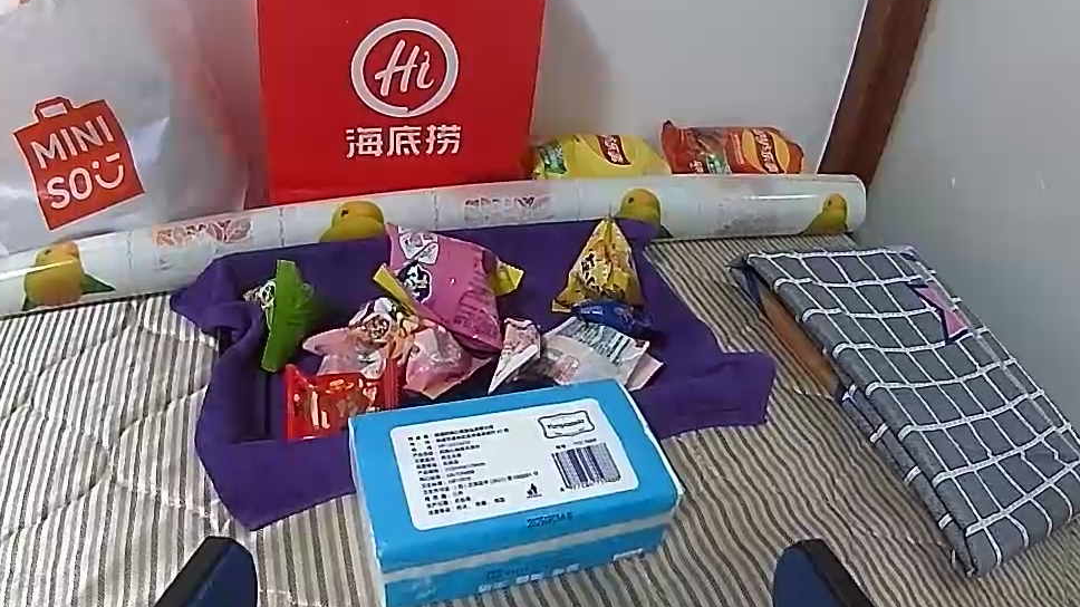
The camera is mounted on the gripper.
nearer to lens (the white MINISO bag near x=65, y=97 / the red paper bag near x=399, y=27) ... The white MINISO bag.
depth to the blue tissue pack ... 12.7 in.
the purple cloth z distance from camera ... 13.8 in.
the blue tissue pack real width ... 3.9 in.
